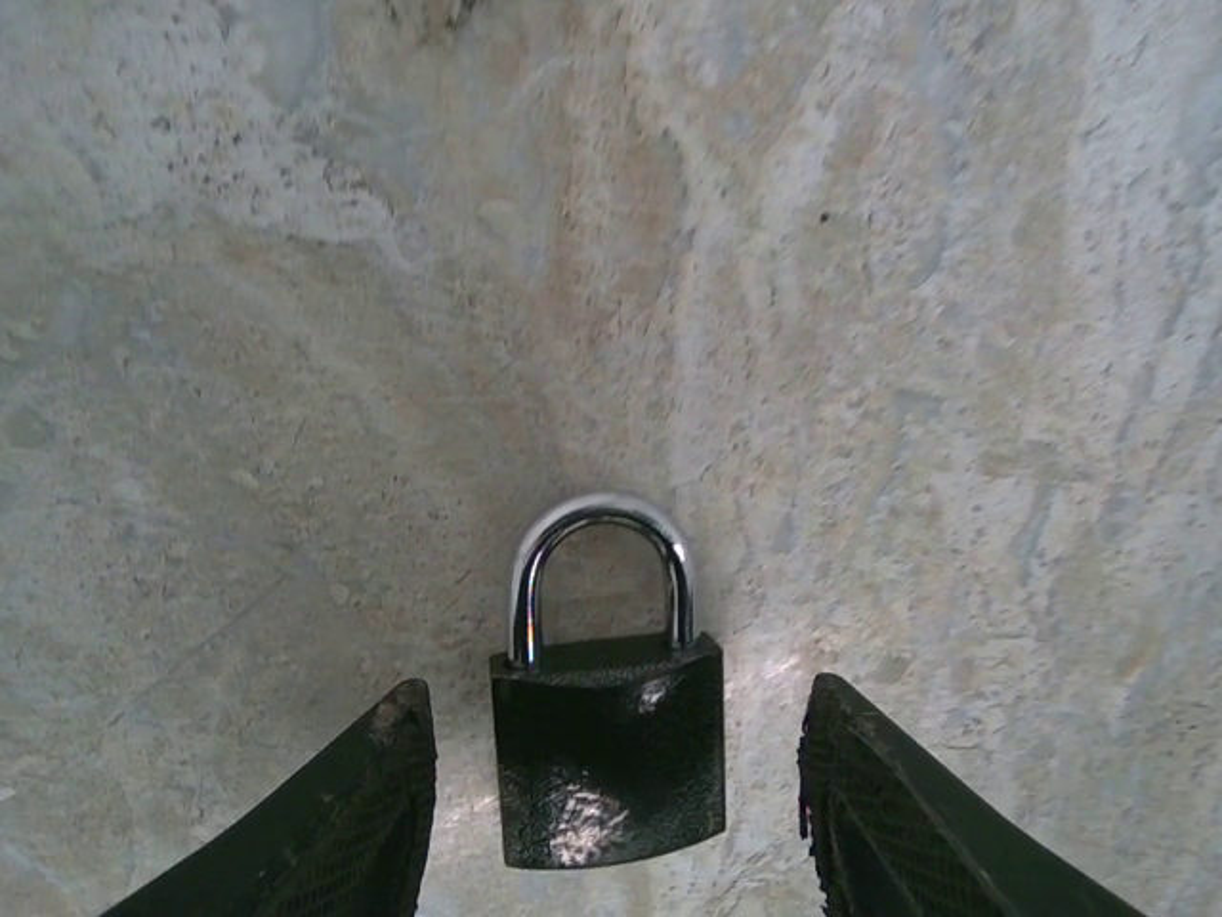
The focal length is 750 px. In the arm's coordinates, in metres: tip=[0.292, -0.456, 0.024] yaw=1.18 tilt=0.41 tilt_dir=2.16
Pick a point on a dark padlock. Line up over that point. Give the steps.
Dark padlock: at (608, 725)
Going straight down, the gripper lands at: (614, 711)
Offset right in the picture ≈ -0.001 m
Offset up in the picture ≈ -0.003 m
Picture right, in the arm's axes = (cos(yaw), sin(yaw)) = (cos(1.18), sin(1.18)) = (0.381, 0.925)
Picture up, in the arm's axes = (-sin(yaw), cos(yaw)) = (-0.925, 0.381)
Move = offset right × picture right + offset up × picture up = -0.001 × (0.381, 0.925) + (-0.003) × (-0.925, 0.381) = (0.002, -0.002) m
New position = tip + move = (0.292, -0.456) + (0.002, -0.002) = (0.294, -0.458) m
Distance to move = √(0.002² + (-0.002)²) = 0.003 m
Lined up before moving (within 0.02 m)? 0.003 < 0.02, so yes
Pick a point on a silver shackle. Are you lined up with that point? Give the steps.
Silver shackle: at (625, 511)
Going straight down, the gripper lands at: (614, 711)
Offset right in the picture ≈ 0.004 m
Offset up in the picture ≈ 0.024 m
Picture right, in the arm's axes = (cos(yaw), sin(yaw)) = (cos(1.18), sin(1.18)) = (0.381, 0.925)
Picture up, in the arm's axes = (-sin(yaw), cos(yaw)) = (-0.925, 0.381)
Move = offset right × picture right + offset up × picture up = 0.004 × (0.381, 0.925) + 0.024 × (-0.925, 0.381) = (-0.021, 0.013) m
New position = tip + move = (0.292, -0.456) + (-0.021, 0.013) = (0.271, -0.443) m
Distance to move = √((-0.021)² + 0.013²) = 0.025 m
Lined up (within 0.02 m)? 0.025 ≥ 0.02, so no
